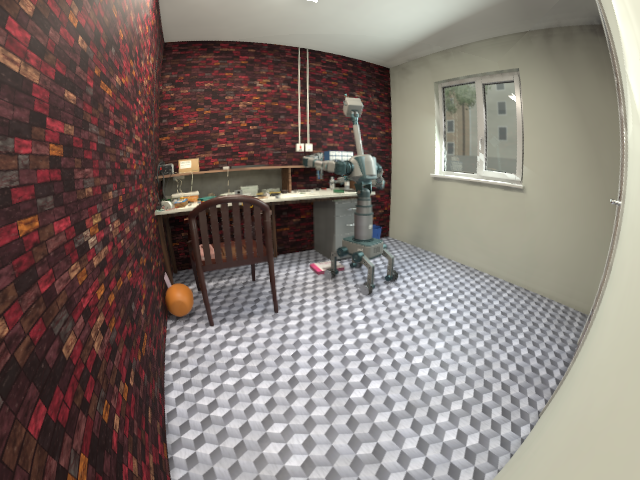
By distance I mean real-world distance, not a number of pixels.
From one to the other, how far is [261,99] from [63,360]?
9.441ft

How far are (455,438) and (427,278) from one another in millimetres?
1747

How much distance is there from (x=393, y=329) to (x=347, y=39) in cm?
294.1

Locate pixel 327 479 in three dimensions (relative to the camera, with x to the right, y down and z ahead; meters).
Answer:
(0.028, 0.885, 0.686)

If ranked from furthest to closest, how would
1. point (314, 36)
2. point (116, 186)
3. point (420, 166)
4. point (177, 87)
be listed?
point (420, 166)
point (314, 36)
point (177, 87)
point (116, 186)

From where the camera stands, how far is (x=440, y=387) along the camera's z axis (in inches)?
43.49

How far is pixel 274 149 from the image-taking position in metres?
2.79

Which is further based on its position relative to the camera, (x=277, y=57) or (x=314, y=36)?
(x=277, y=57)

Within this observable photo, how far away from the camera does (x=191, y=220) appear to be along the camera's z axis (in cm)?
159.1

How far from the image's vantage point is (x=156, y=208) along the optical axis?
1.92m

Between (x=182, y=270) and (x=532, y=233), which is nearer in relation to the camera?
(x=532, y=233)

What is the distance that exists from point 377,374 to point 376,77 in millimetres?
3540

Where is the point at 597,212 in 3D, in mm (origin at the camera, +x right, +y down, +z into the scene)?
(2270, -225, 1274)

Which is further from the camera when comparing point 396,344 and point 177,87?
point 177,87

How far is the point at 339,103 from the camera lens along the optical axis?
9.789ft

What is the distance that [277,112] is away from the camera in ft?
8.81

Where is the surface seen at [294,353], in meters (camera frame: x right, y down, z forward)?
(-0.150, 0.668, 1.444)

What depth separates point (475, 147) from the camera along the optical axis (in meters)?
3.90

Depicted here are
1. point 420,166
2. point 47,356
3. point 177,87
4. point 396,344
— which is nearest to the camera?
point 47,356

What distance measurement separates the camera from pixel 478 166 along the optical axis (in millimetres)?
2423

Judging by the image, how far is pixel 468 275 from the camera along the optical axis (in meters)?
2.41

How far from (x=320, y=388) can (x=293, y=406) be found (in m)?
0.18

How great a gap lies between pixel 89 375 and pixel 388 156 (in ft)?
12.42
